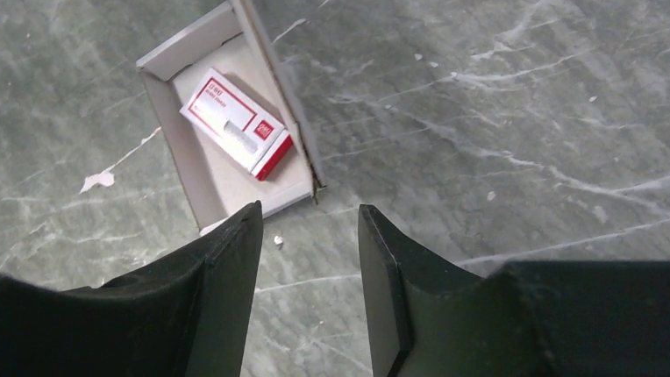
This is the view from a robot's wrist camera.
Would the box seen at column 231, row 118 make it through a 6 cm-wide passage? Yes.
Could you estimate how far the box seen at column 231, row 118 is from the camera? 9.5 in.
